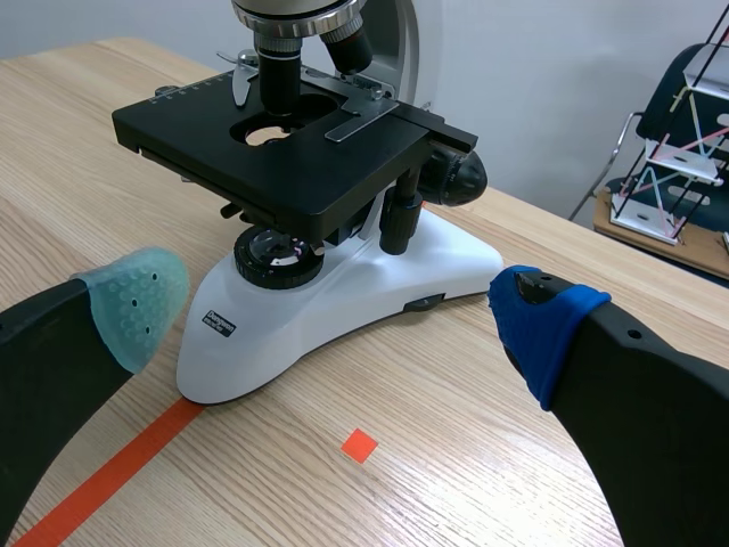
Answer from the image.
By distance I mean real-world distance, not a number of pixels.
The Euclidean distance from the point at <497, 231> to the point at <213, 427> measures 37.2 centimetres.
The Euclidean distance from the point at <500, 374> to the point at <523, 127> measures 118.4 centimetres.
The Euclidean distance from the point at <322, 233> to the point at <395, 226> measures 14.2 centimetres.
